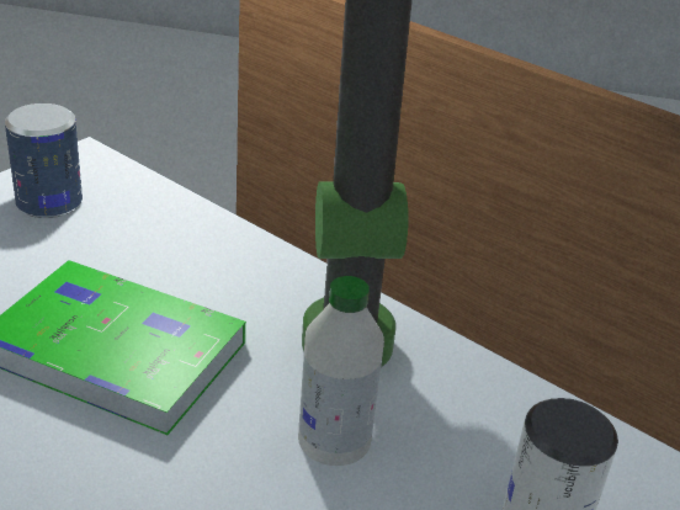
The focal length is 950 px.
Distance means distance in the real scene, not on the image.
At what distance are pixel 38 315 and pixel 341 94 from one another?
35.5 centimetres

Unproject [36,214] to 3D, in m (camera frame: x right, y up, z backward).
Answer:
(-0.338, 0.045, -1.057)

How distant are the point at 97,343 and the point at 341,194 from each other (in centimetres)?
26.1

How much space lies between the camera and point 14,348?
2.766ft

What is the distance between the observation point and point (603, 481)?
2.221 feet

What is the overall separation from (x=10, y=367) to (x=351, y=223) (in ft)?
1.101

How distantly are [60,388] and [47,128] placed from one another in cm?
31.0

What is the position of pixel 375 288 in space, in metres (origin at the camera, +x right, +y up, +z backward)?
(0.032, -0.031, -0.859)

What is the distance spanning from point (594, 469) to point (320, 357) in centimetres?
21.6

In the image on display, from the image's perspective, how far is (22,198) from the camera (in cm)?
105.2

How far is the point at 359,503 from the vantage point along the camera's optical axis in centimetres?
76.4

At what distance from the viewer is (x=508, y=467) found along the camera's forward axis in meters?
0.808

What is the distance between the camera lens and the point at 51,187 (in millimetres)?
1040

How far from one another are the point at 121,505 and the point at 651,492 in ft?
1.420

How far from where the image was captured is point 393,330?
895mm

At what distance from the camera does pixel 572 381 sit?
1.259 m

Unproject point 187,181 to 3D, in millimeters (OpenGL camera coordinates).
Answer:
(-432, 208, -2696)

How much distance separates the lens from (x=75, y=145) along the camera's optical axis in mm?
1045
